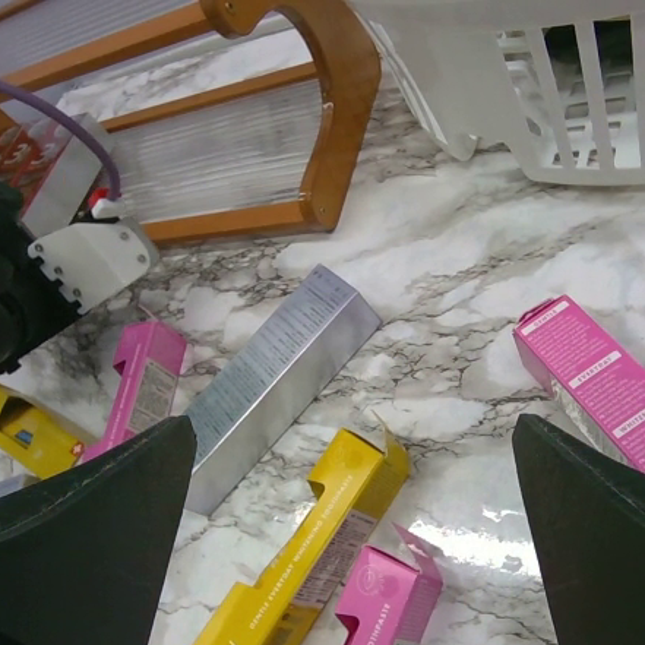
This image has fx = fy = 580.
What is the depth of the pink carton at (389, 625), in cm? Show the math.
True span ≈ 4.2 cm
Endpoints: (338, 605), (420, 637)
Apparent span = √((420 − 338)² + (637 − 605)²) = 88 px
Depth = focal length × true span / apparent span = 580 × 4.2 / 88 = 27.7 cm
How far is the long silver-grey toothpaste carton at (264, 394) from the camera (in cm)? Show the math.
True span ≈ 5.5 cm
Endpoints: (228, 361), (294, 420)
Apparent span = √((294 − 228)² + (420 − 361)²) = 89 px
Depth = focal length × true span / apparent span = 580 × 5.5 / 89 = 35.8 cm
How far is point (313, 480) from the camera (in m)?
0.30
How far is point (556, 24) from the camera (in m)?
0.24
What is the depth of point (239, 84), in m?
0.56
